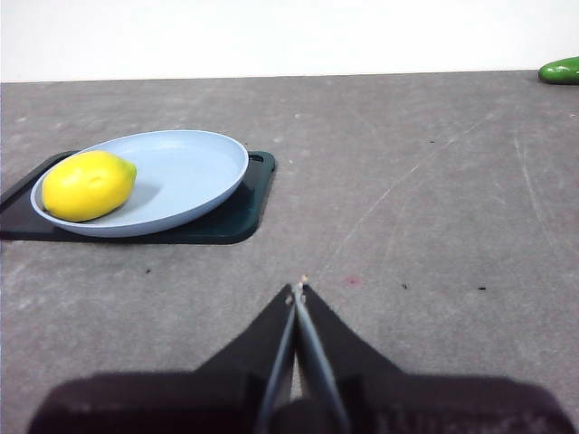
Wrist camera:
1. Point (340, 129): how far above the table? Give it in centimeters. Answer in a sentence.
Relative to the table, the height of point (340, 129) is 0.0 centimetres.
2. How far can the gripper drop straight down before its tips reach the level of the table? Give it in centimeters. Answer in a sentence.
The fingertips are 12.0 centimetres off the table.
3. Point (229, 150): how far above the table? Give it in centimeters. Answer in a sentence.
Point (229, 150) is 2.7 centimetres above the table.
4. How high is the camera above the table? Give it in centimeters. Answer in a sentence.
The camera is 21.4 centimetres above the table.
